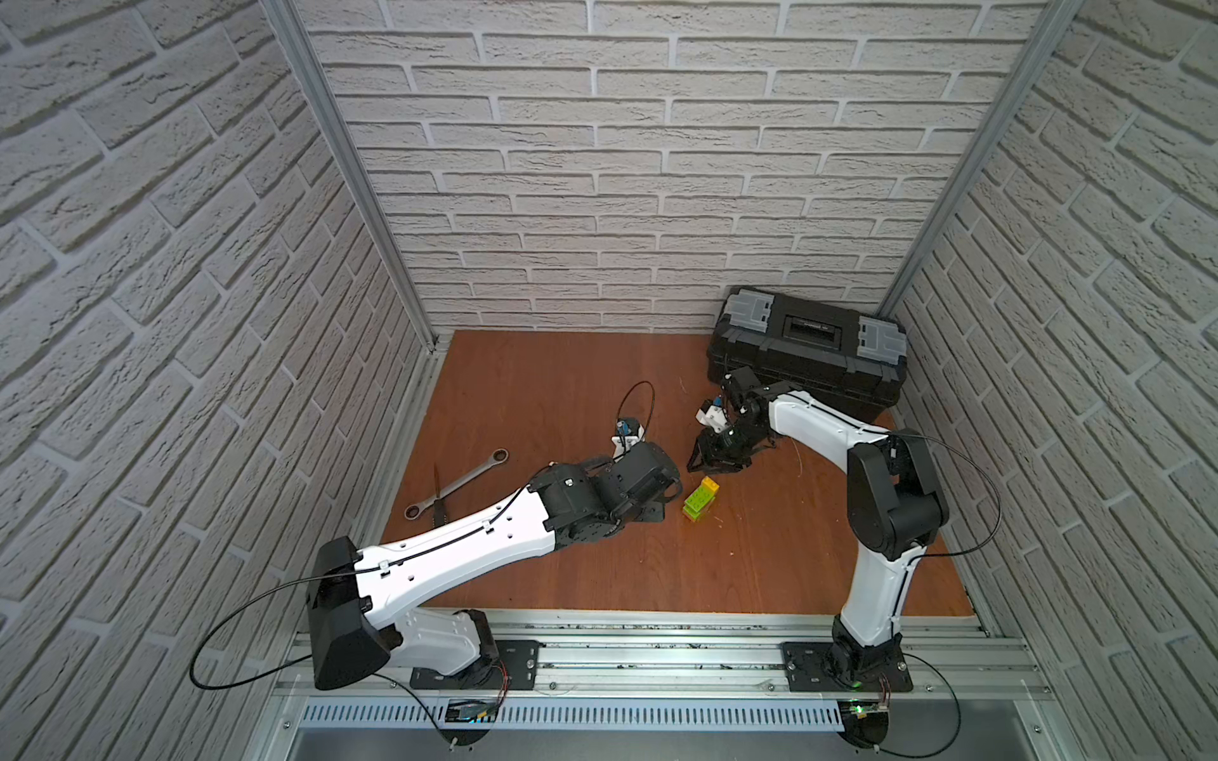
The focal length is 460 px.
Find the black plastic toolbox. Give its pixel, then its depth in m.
(761, 340), 0.998 m
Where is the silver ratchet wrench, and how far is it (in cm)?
(422, 505), 92.9 cm
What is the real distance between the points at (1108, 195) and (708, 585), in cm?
84.5
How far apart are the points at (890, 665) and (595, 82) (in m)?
1.098
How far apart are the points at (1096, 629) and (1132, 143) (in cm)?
67.5
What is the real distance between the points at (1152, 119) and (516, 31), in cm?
88.9
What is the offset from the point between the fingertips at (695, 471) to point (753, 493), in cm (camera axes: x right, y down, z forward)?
12.6, 5.2, 3.6
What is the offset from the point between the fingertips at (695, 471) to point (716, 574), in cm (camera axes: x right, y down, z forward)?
2.9, 17.9, -6.7
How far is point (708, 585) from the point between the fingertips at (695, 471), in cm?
21.1
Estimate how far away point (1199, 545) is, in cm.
53.9
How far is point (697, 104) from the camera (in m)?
0.822
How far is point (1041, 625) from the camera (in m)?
0.753
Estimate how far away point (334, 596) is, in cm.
45.2
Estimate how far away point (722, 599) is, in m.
0.827
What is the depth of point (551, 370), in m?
1.183
